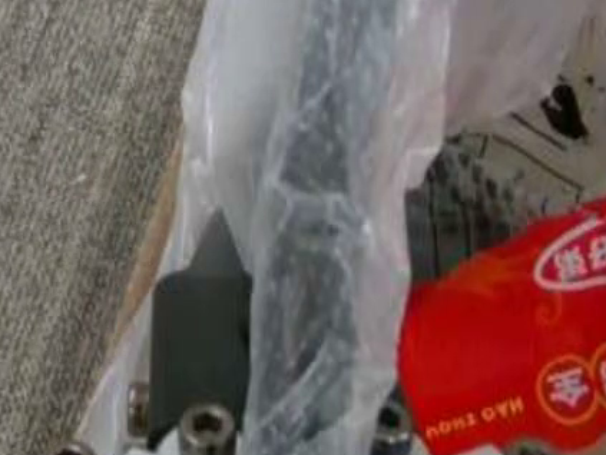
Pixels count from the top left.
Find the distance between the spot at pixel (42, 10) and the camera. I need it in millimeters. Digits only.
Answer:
437
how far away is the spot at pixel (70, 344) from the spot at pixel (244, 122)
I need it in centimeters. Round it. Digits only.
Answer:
28
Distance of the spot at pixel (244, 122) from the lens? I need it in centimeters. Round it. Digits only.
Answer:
13
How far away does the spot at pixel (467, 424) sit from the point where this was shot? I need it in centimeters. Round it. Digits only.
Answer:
25
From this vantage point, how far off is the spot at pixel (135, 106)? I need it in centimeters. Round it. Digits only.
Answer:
44
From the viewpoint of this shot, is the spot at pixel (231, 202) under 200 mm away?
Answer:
Yes.
